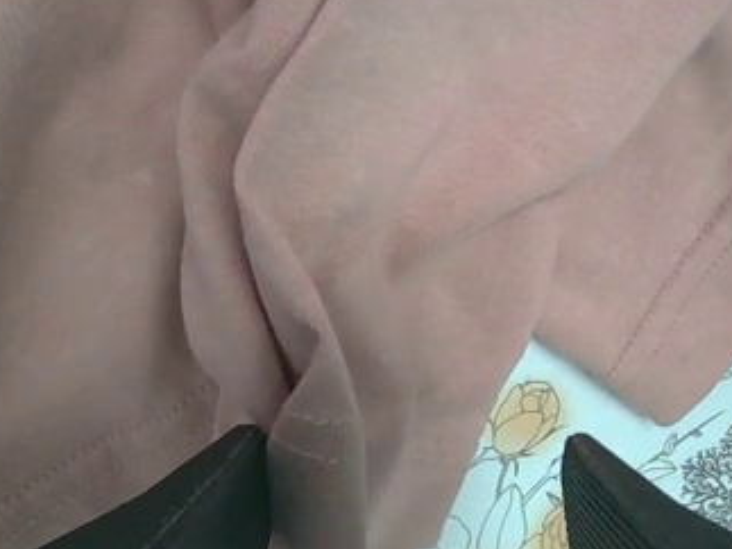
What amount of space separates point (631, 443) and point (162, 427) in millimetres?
111

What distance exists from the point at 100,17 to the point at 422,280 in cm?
7.0

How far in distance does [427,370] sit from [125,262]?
2.35 inches

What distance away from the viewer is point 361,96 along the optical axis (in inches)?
5.30

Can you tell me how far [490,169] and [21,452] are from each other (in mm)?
100

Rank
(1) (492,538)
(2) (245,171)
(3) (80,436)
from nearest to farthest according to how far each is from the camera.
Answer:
(2) (245,171) → (3) (80,436) → (1) (492,538)

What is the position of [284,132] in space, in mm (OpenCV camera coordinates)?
(-11, -20, 127)

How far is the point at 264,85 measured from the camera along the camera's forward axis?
0.13 metres

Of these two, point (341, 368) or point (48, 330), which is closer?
point (341, 368)

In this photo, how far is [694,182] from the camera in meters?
0.19

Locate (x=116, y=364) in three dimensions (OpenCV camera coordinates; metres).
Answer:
(-0.046, 0.017, 0.168)

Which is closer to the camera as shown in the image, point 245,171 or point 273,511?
point 245,171

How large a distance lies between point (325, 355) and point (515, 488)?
0.297 ft

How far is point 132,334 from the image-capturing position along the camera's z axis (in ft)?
0.55

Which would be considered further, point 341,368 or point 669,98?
point 669,98

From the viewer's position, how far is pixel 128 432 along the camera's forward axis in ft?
0.57

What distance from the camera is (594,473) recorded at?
11.5cm

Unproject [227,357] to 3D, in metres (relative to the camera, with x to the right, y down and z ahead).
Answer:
(-0.022, 0.013, 0.144)

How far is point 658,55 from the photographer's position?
159mm

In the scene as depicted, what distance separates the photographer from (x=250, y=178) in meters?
0.13

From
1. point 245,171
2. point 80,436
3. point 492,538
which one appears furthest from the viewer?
point 492,538

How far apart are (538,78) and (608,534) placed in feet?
0.27

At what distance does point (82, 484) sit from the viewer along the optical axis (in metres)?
0.17
